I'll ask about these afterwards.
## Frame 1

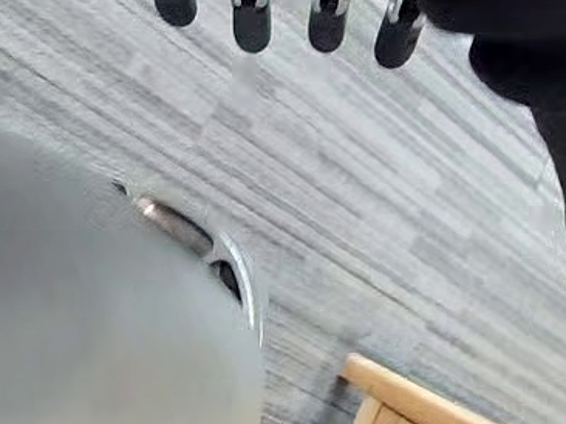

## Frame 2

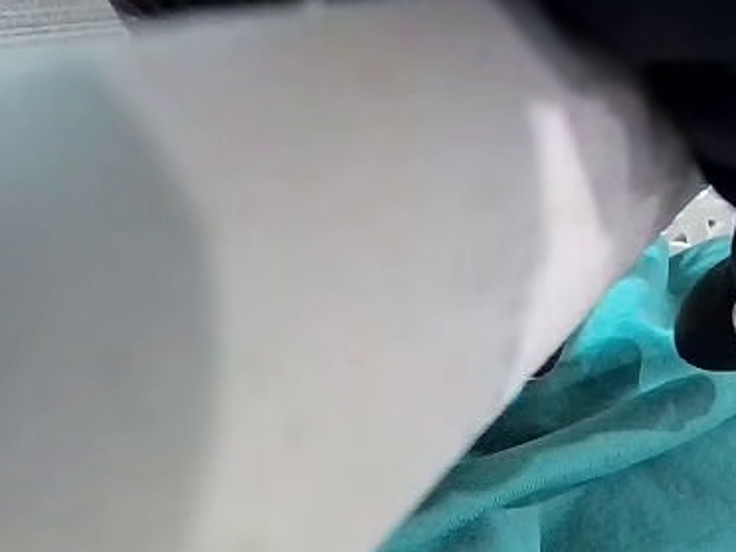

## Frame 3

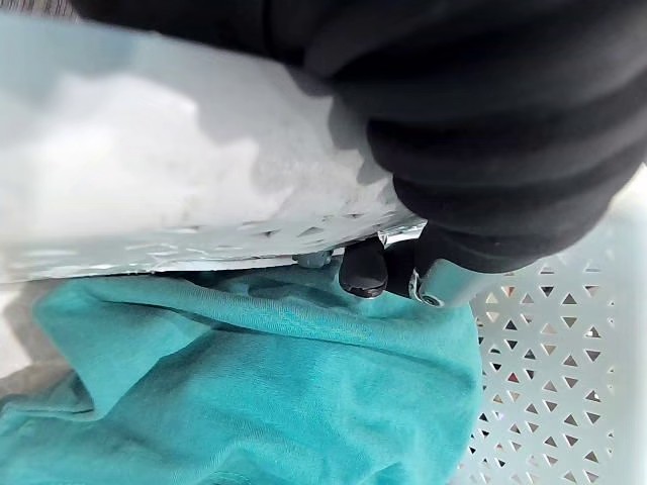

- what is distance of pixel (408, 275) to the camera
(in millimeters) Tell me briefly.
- The z-distance from the camera to pixel (408, 275) is 108 mm.
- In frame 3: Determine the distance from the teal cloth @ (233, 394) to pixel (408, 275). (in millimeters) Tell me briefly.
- Straight-line distance, the teal cloth @ (233, 394) to pixel (408, 275): 73 mm.
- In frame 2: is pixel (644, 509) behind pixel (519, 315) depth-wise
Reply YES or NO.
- YES
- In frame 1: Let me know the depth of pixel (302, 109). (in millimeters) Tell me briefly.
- Looking through the camera, pixel (302, 109) is about 702 mm away.
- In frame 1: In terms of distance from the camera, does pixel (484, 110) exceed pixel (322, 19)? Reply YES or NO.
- YES
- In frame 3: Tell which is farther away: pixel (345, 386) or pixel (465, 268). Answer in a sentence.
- Checking pixel (345, 386) against pixel (465, 268), the farther from the camera turns out to be pixel (345, 386).
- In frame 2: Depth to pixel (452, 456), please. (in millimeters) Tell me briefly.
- Looking through the camera, pixel (452, 456) is about 62 mm away.
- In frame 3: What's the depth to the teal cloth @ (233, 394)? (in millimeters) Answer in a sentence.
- The distance from the camera to the teal cloth @ (233, 394) is 105 mm.
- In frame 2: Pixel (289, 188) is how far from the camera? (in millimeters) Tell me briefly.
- Along the camera's viewing axis, pixel (289, 188) is 48 mm out.
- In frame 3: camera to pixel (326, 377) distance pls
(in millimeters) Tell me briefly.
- The photo places pixel (326, 377) at a depth of 111 mm.
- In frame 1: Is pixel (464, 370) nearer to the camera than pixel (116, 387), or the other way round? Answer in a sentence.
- Looking at pixel (116, 387) and pixel (464, 370), what sits nearer the lens is pixel (116, 387).
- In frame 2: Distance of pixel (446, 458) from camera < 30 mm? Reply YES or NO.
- NO
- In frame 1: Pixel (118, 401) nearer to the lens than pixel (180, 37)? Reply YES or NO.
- YES
